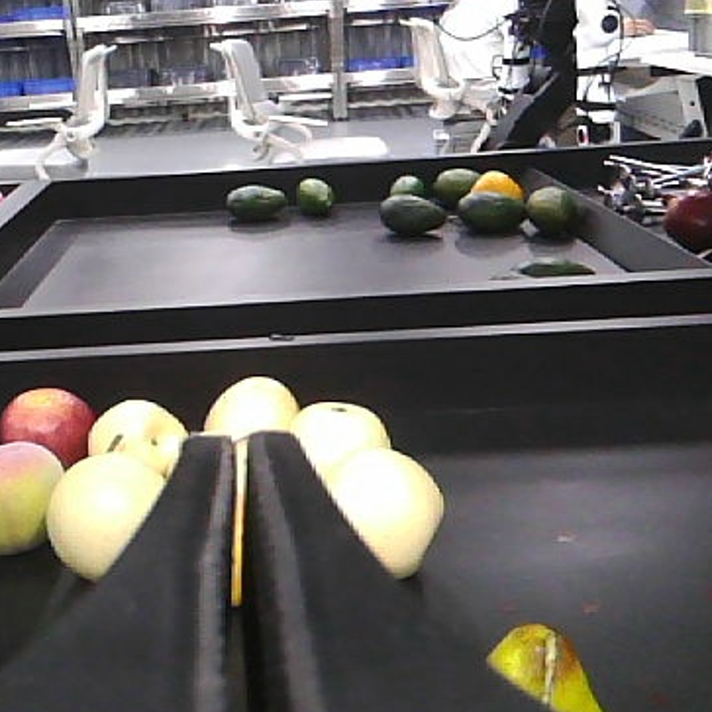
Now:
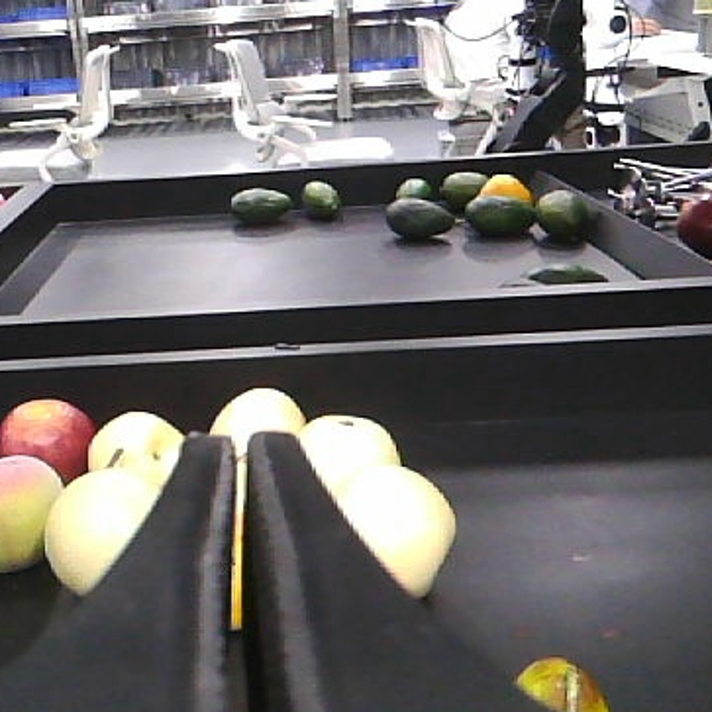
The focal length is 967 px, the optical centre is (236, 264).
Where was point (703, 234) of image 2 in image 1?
[689, 229]
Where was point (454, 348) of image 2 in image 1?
[444, 338]
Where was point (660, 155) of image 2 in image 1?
[648, 153]
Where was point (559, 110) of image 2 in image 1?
[552, 109]
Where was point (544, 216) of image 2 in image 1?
[534, 212]
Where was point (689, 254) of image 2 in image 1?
[675, 248]
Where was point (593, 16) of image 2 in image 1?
[585, 16]
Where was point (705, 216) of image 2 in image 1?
[691, 212]
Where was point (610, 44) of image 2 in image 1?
[602, 43]
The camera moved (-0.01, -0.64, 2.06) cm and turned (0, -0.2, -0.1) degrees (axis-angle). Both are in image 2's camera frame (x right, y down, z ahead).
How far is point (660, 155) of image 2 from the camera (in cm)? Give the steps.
Match in image 1: (648, 153)
Lens distortion: small
With the camera's turn undone = (648, 153) rotated by (0, 0.2, 0.1) degrees = (652, 154)
Shift in x = 652 − 660 = -8 px, too small to triangulate
Depth ≈ 157.0 cm
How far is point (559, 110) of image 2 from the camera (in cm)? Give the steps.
Match in image 1: (552, 109)
Lens distortion: small
With the camera's turn undone = (552, 109) rotated by (0, 0.2, 0.1) degrees = (556, 109)
Shift in x = 556 − 559 = -3 px, too small to triangulate
Depth ≈ 241.3 cm
